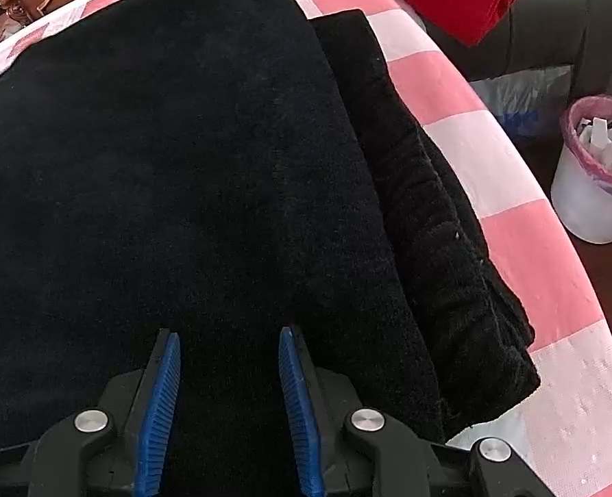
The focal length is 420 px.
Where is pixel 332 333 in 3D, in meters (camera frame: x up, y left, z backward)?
(-0.023, -0.008, -0.116)

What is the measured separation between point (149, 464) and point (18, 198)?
14.9 cm

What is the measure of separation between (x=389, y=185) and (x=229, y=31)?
0.124 meters

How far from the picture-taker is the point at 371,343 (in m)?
0.111

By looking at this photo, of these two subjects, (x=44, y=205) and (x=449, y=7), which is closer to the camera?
(x=44, y=205)

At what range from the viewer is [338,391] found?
0.091m

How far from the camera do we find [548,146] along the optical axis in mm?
802

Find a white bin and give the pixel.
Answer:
[600, 183]

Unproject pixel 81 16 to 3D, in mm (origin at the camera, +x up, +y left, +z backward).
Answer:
(264, 241, -374)

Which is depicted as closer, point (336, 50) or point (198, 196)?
point (198, 196)

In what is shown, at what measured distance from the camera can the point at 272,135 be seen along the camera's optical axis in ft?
0.507

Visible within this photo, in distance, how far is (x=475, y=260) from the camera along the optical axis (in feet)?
0.382

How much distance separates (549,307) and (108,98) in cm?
21.7

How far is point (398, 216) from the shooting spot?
13.1cm

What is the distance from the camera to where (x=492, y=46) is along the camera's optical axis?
1.972 ft

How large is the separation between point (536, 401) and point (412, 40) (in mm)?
199

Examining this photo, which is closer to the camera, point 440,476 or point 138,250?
point 440,476

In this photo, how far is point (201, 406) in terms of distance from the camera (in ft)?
0.380
